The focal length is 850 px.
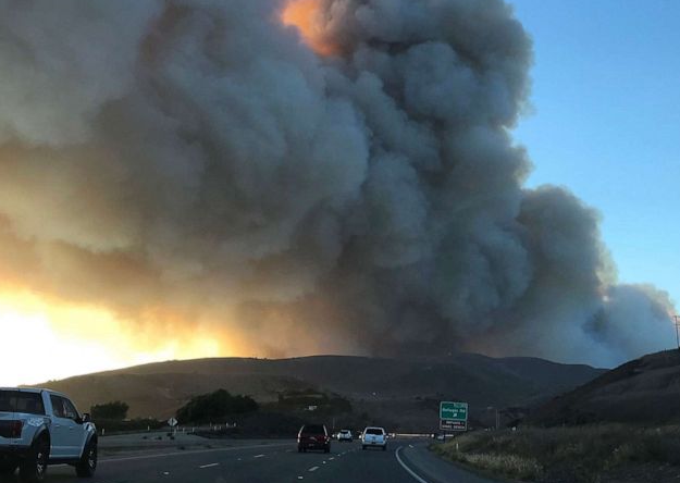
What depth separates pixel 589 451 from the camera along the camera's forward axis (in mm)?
22896

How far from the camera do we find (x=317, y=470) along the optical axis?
2093 cm

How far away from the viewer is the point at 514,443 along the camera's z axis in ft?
102

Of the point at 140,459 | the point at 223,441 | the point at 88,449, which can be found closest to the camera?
the point at 88,449

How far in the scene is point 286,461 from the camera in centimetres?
2548

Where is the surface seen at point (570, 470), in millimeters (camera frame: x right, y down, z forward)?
(5630, 5591, 20439)

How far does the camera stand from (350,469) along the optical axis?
71.7 feet

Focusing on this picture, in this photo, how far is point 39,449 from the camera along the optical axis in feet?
46.8

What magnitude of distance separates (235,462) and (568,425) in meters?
27.1

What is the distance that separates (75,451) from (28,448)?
2.34 meters

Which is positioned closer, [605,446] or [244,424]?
[605,446]

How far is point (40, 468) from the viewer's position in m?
14.6

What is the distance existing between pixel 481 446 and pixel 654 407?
16.9 meters

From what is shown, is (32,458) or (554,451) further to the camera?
(554,451)

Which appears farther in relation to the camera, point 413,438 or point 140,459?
point 413,438

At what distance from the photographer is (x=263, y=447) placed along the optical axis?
134 ft

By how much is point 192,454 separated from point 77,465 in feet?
44.4

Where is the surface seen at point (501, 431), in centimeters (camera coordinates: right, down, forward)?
(855, 1007, 4461)

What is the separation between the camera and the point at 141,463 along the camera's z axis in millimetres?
22196

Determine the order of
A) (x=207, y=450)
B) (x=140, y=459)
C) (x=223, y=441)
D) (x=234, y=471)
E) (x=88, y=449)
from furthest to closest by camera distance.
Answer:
(x=223, y=441), (x=207, y=450), (x=140, y=459), (x=234, y=471), (x=88, y=449)

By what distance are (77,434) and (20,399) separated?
4.72ft

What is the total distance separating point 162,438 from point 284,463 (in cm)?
2727

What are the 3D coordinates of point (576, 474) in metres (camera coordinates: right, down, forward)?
(5.40, 5.34, 19.15)
